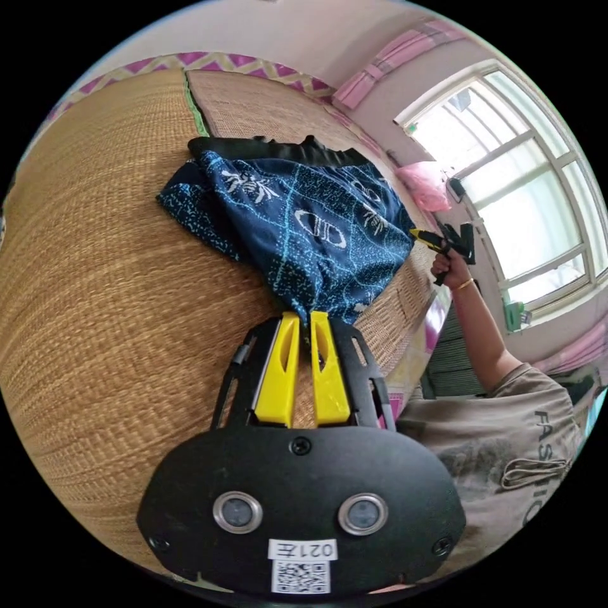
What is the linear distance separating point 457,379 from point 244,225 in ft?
6.750

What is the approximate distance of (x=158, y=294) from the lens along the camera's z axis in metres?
0.118

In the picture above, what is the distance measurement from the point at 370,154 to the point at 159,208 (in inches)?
38.94

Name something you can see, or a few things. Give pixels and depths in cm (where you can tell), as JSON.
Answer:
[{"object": "woven straw mat", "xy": [114, 304]}, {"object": "blue long sleeve", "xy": [297, 222], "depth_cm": 21.7}, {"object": "bright window", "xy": [526, 183]}]

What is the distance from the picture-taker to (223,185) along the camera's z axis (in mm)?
158

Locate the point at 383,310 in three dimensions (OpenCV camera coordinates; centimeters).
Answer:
(13.0, 0.0, 28.1)

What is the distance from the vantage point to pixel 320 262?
0.207m

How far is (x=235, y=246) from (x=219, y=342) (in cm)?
9.5

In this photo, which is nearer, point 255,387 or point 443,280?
point 255,387

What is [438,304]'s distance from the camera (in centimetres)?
46.6

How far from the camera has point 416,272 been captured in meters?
0.413

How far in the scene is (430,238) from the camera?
13.98 inches

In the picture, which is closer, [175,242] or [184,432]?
[184,432]

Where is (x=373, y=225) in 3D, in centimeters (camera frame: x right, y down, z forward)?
(12.4, -15.5, 29.4)

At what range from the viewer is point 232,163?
18.1 centimetres

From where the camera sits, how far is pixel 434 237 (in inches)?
13.82

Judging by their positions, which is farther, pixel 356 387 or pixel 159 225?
pixel 159 225
